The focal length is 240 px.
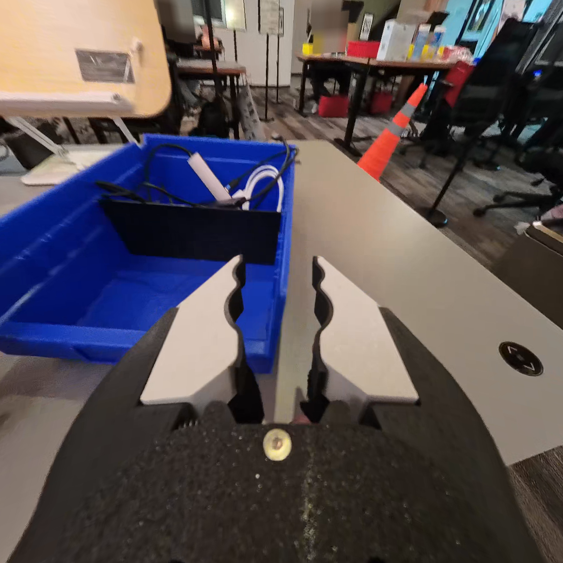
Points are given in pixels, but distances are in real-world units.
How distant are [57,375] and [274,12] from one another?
415.5 centimetres

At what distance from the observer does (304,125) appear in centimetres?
339.9

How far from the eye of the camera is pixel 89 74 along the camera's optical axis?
350 mm

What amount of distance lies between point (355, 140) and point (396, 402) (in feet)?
11.57

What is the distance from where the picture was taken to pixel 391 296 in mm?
274

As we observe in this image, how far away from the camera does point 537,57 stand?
1.89 m

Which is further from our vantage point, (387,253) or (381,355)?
(387,253)

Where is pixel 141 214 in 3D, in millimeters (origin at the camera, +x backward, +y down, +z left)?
(-248, -71, 147)

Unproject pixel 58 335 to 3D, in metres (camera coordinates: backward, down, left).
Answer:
(-0.153, 0.035, 0.145)

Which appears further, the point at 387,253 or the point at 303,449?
the point at 387,253

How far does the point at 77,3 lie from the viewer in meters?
0.33

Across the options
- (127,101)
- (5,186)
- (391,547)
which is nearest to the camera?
(391,547)

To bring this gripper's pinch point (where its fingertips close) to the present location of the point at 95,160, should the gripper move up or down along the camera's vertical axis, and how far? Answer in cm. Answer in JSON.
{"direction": "up", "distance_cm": 24.0}

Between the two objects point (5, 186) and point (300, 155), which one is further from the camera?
point (300, 155)

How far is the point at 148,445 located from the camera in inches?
2.08

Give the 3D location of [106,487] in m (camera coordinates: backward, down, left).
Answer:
(-0.044, 0.038, 0.032)

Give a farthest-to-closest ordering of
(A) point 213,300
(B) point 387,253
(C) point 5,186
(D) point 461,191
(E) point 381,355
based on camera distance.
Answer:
(D) point 461,191
(C) point 5,186
(B) point 387,253
(A) point 213,300
(E) point 381,355

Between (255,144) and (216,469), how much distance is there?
357mm

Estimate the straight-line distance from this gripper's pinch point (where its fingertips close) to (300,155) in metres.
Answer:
0.54

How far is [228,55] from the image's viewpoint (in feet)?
14.93

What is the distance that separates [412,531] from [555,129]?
2.27 meters

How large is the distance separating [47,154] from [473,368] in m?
0.81

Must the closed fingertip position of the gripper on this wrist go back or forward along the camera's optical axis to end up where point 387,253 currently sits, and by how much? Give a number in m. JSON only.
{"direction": "forward", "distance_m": 0.179}

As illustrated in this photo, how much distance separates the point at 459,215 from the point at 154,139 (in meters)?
2.10

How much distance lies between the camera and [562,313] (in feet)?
3.07

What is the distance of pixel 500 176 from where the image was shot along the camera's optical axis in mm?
2324

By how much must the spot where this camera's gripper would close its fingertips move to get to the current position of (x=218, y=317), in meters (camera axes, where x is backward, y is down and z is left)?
(0.064, 0.029, 0.023)
